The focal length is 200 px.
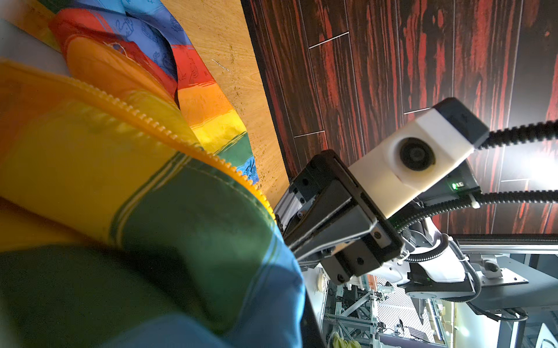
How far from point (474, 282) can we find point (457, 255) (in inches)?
1.94

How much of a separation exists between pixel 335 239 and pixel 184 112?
0.983 feet

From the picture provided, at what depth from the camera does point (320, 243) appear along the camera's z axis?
130 millimetres

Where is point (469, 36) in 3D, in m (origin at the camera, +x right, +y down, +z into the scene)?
(0.413, -0.299, 0.442)

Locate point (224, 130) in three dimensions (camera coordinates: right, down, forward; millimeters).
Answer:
(-127, -89, 395)

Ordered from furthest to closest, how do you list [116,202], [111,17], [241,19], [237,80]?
[241,19]
[237,80]
[111,17]
[116,202]

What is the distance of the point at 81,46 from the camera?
0.544ft

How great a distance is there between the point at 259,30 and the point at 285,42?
8.8 cm

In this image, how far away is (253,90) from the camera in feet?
1.765

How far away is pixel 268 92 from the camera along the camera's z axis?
0.645 meters

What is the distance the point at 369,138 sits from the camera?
598 mm

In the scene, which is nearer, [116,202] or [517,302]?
[116,202]

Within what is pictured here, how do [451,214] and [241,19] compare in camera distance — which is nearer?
[241,19]

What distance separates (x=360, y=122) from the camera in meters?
0.590

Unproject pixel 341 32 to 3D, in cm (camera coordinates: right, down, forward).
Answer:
(14.5, -35.9, 51.6)

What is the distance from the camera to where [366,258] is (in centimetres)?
15.1

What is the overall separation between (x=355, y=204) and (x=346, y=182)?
0.054 feet

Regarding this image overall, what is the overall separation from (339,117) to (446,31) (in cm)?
29.5

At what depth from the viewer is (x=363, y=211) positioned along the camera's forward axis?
0.432 ft

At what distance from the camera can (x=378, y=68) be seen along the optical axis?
20.48 inches

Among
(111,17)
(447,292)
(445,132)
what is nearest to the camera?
(445,132)

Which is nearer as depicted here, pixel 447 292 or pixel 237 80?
pixel 447 292

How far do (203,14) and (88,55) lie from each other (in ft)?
1.015
